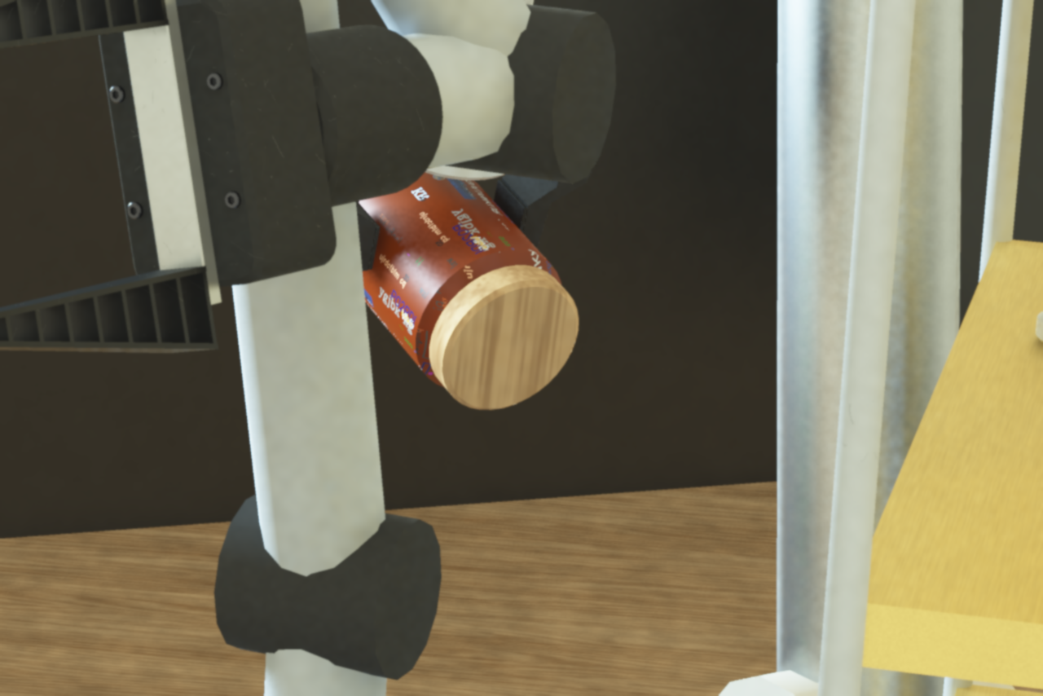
Operator: How much distance lies between the spot at [549, 249] and the jar at [468, 293], point to point? Round it. Don't use digits.
Robot: Three hundred thirty-three centimetres
Operator: which one closer to camera, the spot at [791, 277] or the jar at [468, 293]?
Robot: The spot at [791, 277]
Operator: Of the spot at [779, 25] and the spot at [745, 165], which lies nearer to the camera?
Robot: The spot at [779, 25]
Operator: Is the camera more than 180 centimetres away from the spot at [954, 204]? Write 1 for yes and 0 for no.
Robot: 0
Operator: Find the depth of the spot at [473, 419]. Round it. Don't use digits.
Robot: Four hundred seventy-three centimetres
Operator: Range to the spot at [1017, 90]? Round it. Don't use digits.
Robot: One hundred eleven centimetres
Operator: how far away is the spot at [791, 277] from the spot at [954, 204]
Round it. Don't use digits.
Robot: Six centimetres
Operator: how far away is the spot at [779, 25] from the spot at [1017, 90]
Round it. Don't use digits.
Robot: Eleven centimetres
